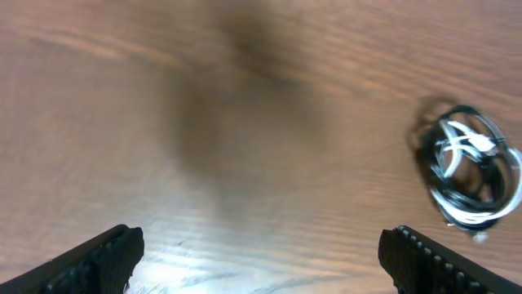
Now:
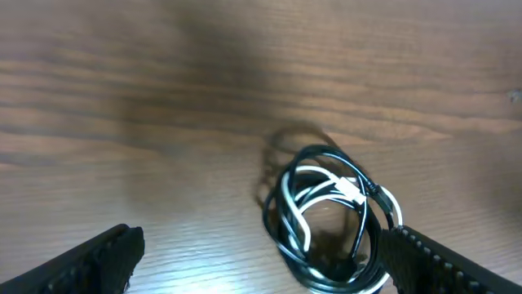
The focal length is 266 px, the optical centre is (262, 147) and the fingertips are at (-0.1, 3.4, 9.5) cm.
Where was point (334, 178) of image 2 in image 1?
[471, 134]
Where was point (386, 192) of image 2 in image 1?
[511, 151]
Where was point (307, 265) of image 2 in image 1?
[449, 186]
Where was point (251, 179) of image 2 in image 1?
[406, 125]
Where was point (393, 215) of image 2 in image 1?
[514, 168]
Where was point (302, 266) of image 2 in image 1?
[445, 186]
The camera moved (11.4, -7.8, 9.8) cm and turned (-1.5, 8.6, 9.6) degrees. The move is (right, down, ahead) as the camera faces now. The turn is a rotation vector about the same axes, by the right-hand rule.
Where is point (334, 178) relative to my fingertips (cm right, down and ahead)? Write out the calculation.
Same point in image 1: (471, 134)
Lens distortion: small
Without the rotation = (471, 134) rotated by (1.5, -8.6, -9.6) degrees = (409, 100)
Shift in y = 100 − 178 = -78 px
Pixels from centre = 100 − 147 = -47 px
Depth = (focal length × move down − pixels from centre × move ahead) / shift = (266 × (-7.8) − (-47) × 9.8) / (-78) = (-2074.8 − (-460.6)) / (-78) = -1614.2 / (-78) = 20.7 cm
Right of the camera = (x − centre x) × depth / focal length = (334 − 262) × 20.7 / 266 = 5.6 cm
Down from the camera = (y − centre y) × depth / focal length = (178 − 147) × 20.7 / 266 = 2.4 cm
Offset = (right, down, depth) − fingertips = (5.6, 2.4, 20.7) − (-0.1, 3.4, 9.5) = (5.7, -1.0, 11.2) cm
Is that point where the fingertips would close? no
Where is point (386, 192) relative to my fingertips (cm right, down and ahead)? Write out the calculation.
Same point in image 1: (511, 151)
Lens distortion: small
Without the rotation = (511, 151) rotated by (1.5, -8.6, -9.6) degrees = (442, 110)
Shift in y = 110 − 192 = -82 px
Pixels from centre = 110 − 147 = -37 px
Depth = (focal length × move down − pixels from centre × move ahead) / shift = (266 × (-7.8) − (-37) × 9.8) / (-82) = (-2074.8 − (-362.6)) / (-82) = -1712.2 / (-82) = 20.9 cm
Right of the camera = (x − centre x) × depth / focal length = (386 − 262) × 20.9 / 266 = 9.7 cm
Down from the camera = (y − centre y) × depth / focal length = (192 − 147) × 20.9 / 266 = 3.5 cm
Offset = (right, down, depth) − fingertips = (9.7, 3.5, 20.9) − (-0.1, 3.4, 9.5) = (9.8, 0.1, 11.4) cm
Is that point where the fingertips would close? no
